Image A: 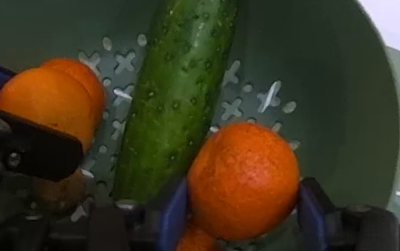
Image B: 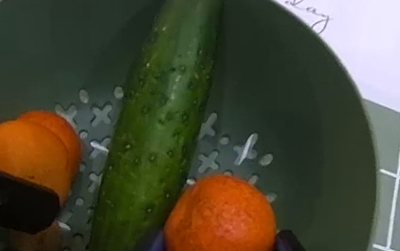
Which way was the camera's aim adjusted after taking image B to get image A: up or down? Down
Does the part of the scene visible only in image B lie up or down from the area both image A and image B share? Up
